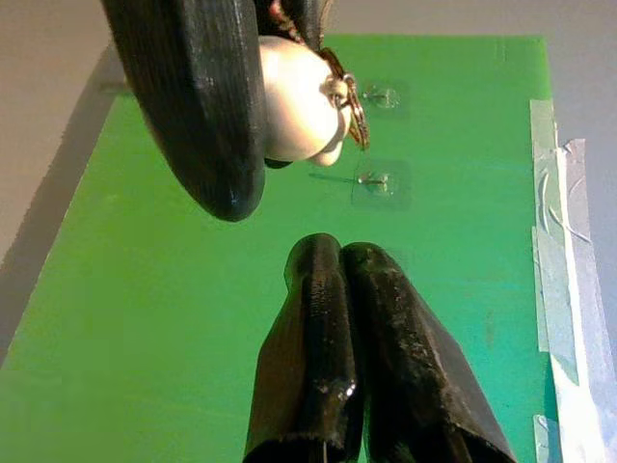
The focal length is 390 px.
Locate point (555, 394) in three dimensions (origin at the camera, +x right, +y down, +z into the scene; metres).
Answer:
(0.201, 0.135, 0.313)

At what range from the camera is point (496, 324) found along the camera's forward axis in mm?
333

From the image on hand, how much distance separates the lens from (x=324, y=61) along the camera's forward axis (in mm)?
91

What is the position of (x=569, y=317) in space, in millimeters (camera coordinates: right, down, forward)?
(227, 79, 335)

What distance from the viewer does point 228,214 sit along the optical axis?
0.090 metres

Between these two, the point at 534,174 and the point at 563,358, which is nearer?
the point at 563,358

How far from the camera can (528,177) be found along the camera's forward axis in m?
0.387

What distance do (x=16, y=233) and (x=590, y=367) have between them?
555 millimetres

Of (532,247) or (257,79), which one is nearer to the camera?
(257,79)

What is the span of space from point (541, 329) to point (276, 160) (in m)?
0.331

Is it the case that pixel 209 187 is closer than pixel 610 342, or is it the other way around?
pixel 209 187

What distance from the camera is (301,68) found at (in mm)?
83

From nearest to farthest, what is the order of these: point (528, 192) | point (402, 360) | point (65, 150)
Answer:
point (402, 360) → point (528, 192) → point (65, 150)

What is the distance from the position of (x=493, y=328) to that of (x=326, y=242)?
298mm

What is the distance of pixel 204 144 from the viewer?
0.074 meters

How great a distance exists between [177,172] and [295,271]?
1.32 inches

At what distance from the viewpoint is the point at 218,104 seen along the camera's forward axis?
0.068 metres

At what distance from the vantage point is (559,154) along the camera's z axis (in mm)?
397

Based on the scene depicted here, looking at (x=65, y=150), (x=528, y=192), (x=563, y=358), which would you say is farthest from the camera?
(x=65, y=150)

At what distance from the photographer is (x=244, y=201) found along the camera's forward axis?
0.087m

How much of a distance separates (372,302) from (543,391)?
329mm

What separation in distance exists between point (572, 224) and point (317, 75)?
0.378 m

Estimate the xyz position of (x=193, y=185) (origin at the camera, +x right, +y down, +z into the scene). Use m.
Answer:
(-0.025, -0.009, 0.086)
